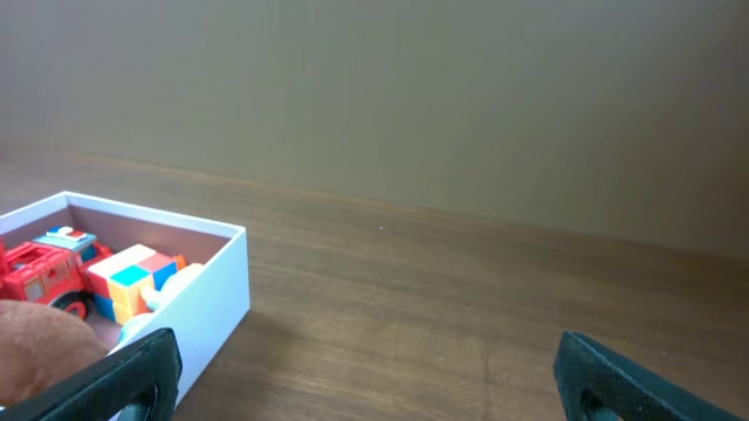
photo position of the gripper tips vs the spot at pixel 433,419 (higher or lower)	higher
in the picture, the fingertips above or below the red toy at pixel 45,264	below
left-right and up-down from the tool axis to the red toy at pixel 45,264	left: 25cm, down: 9cm
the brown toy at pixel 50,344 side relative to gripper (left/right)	left
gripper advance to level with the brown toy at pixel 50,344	10cm
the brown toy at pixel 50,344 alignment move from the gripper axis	left: 19cm, down: 9cm
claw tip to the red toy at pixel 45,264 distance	32cm
